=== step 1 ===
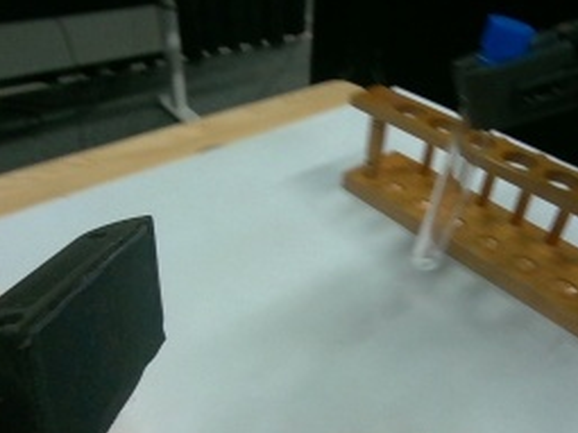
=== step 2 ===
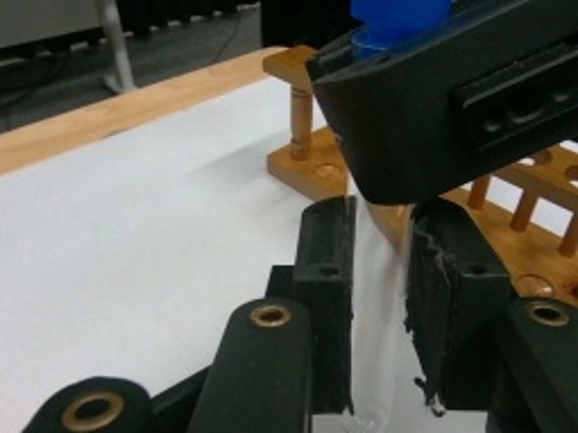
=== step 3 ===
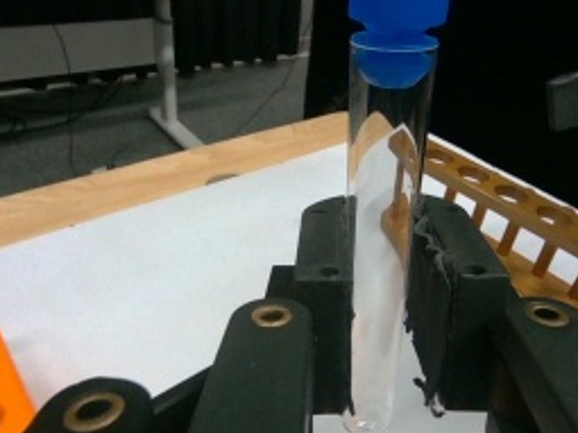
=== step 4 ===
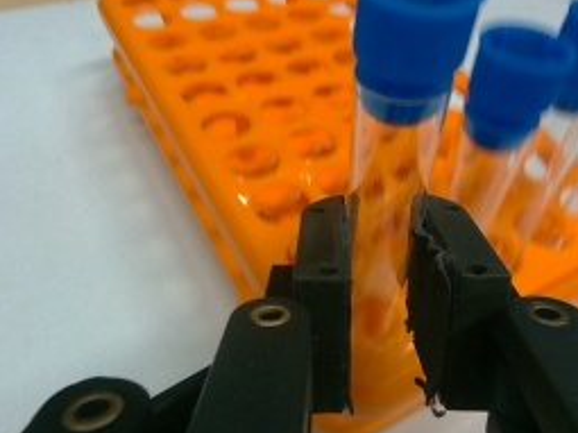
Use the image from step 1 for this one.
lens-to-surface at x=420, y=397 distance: 262 mm
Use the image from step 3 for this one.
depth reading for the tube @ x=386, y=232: 80 mm
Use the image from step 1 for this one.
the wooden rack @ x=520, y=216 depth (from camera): 359 mm
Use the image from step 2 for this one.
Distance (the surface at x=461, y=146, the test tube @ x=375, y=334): 37 mm
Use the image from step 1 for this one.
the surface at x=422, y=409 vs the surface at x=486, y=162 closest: the surface at x=422, y=409
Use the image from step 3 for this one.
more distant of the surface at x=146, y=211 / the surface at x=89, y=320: the surface at x=146, y=211
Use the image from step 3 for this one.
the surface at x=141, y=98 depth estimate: 2117 mm
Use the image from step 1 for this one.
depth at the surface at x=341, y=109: 551 mm
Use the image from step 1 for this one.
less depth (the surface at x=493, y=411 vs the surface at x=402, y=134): the surface at x=493, y=411
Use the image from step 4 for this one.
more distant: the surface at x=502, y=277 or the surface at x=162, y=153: the surface at x=162, y=153
